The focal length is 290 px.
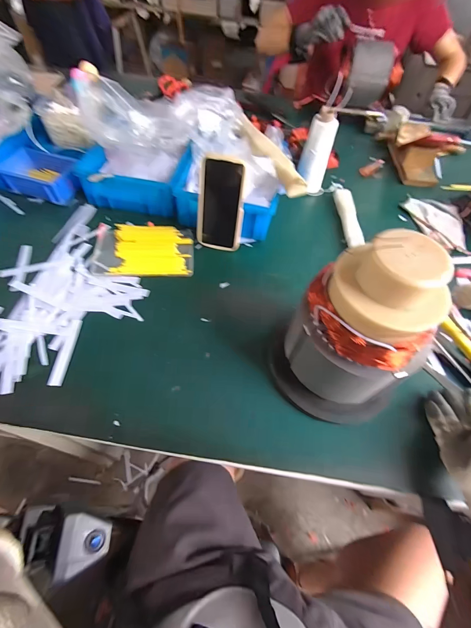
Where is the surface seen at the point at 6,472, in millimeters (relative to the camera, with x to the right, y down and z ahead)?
(-802, 555, 1019)

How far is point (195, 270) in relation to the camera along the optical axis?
565mm

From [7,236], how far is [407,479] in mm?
929

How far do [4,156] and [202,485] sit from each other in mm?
777

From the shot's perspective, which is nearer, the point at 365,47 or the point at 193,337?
the point at 193,337

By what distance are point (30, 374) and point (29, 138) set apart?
52.5cm

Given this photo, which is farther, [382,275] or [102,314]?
[102,314]

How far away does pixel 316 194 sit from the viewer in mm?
739

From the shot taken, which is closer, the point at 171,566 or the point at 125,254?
the point at 171,566

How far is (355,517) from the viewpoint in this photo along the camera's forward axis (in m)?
1.017

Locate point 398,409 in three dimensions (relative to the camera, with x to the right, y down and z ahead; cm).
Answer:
(24.0, 14.0, 42.7)

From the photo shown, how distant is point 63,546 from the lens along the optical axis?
0.533 ft

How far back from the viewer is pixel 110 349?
461 mm

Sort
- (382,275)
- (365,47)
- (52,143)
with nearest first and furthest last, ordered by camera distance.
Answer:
(382,275) → (52,143) → (365,47)

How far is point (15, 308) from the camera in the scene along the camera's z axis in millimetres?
480

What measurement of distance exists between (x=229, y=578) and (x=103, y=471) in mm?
791

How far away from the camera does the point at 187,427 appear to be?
426 millimetres

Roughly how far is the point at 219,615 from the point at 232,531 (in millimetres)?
156

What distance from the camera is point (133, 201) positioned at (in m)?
0.613

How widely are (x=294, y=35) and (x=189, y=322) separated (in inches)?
41.96

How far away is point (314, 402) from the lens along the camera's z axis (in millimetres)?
431

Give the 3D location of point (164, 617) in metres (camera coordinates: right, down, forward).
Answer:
(-0.096, 0.413, 0.395)

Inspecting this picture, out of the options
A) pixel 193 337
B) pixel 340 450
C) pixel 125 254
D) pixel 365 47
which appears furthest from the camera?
pixel 365 47
